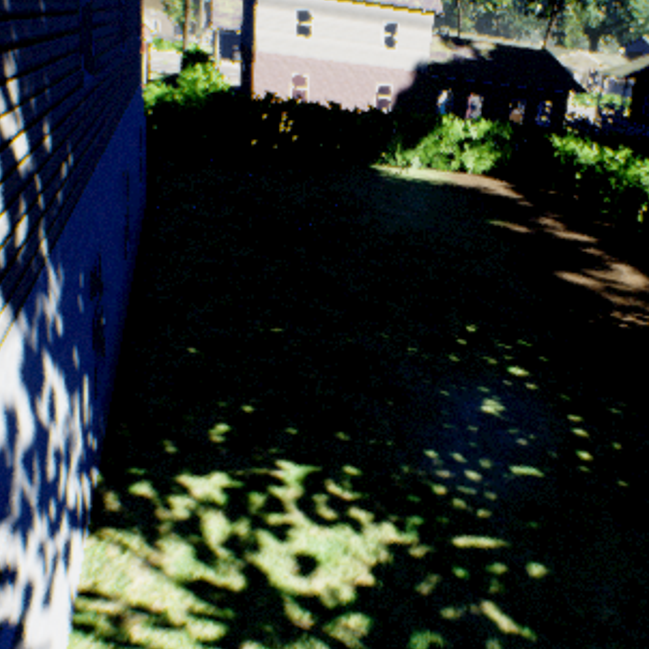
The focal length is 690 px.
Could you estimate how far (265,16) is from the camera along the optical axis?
3822cm

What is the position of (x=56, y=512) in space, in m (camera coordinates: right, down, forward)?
(-2.06, 1.48, 6.01)

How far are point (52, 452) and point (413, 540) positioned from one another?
161 inches

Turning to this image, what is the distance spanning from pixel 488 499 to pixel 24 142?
21.7ft

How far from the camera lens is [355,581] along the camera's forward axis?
738 cm

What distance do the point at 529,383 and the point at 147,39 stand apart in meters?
34.9

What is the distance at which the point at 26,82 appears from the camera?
4682mm

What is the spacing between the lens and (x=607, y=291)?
1657 centimetres

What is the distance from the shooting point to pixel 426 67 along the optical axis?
40680 millimetres

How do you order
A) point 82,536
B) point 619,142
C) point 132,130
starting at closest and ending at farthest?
point 82,536 < point 132,130 < point 619,142

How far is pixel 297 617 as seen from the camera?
694 cm

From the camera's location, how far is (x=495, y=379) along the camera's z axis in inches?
463

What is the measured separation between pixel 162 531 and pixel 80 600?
110 cm

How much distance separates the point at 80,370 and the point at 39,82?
3092 mm

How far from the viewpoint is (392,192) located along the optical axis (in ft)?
81.9

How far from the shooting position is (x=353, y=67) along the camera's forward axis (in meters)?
40.0

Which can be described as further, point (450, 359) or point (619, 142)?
point (619, 142)

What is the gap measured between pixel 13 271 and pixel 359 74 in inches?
1531

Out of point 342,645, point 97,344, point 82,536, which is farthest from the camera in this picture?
point 97,344

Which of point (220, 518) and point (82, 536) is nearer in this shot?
point (82, 536)

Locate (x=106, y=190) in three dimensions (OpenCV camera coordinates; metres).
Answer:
(-2.78, -1.81, 9.63)

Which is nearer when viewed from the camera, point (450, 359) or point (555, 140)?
point (450, 359)

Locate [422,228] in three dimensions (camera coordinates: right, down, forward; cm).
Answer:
(310, -294, 2061)
